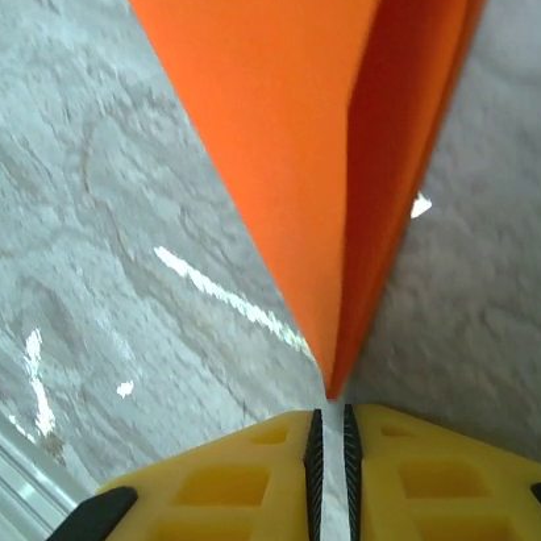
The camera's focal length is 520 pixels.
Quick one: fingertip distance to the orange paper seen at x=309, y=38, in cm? 6.7 cm
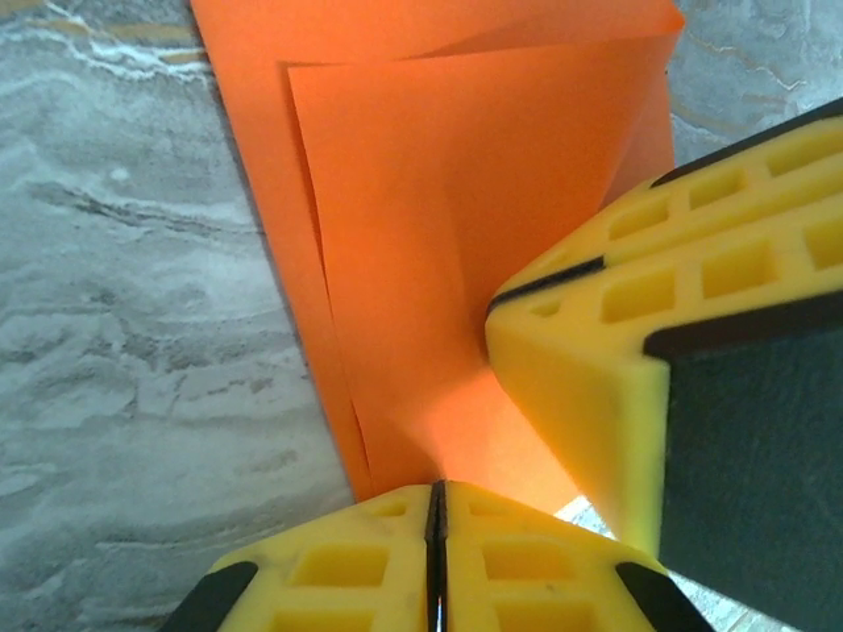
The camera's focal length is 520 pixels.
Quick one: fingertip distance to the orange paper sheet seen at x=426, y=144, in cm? 6.3 cm
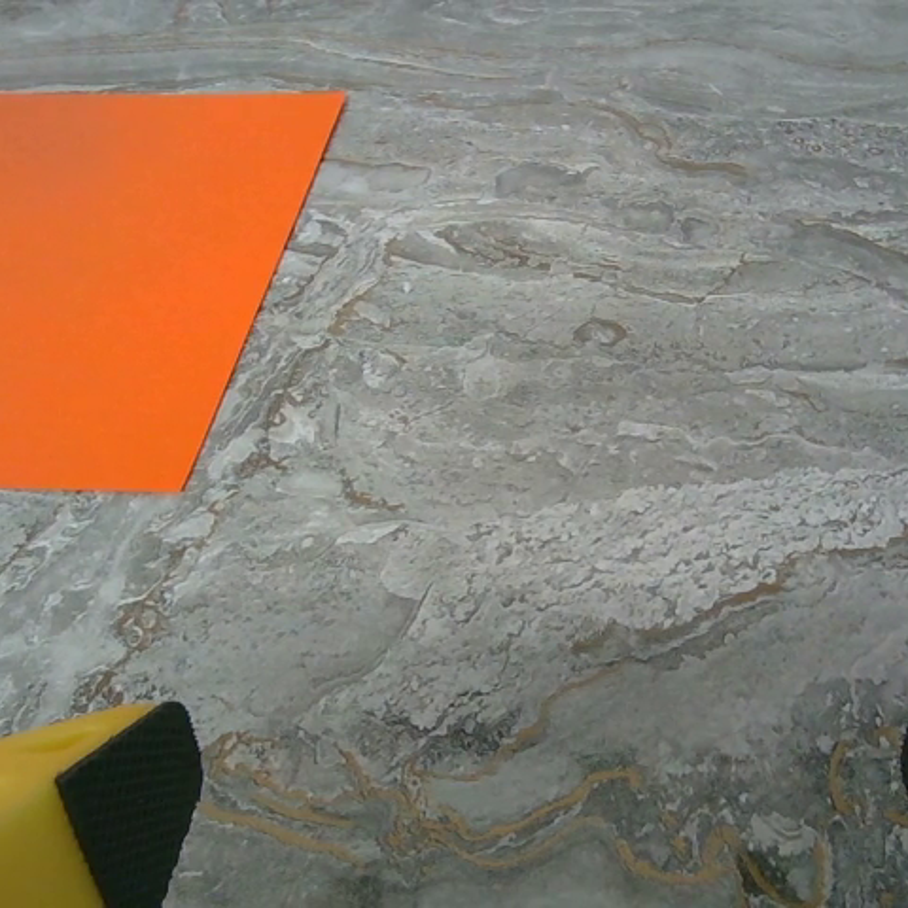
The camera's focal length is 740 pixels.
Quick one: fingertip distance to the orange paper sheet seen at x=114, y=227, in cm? 23.8 cm
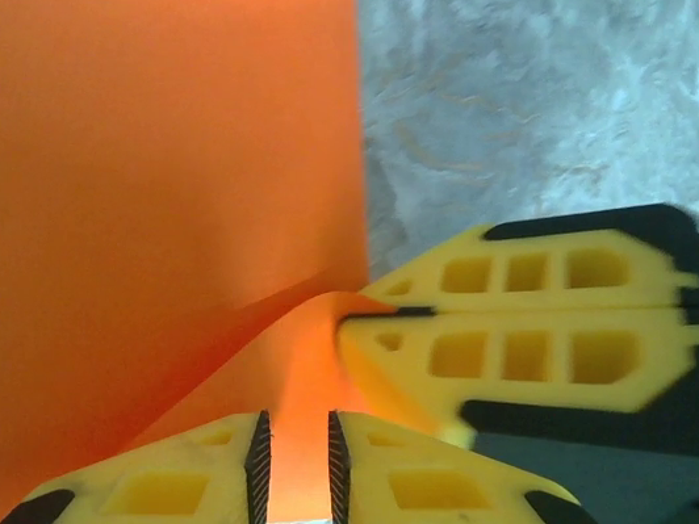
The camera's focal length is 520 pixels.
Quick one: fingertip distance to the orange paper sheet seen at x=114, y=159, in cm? 5.8 cm
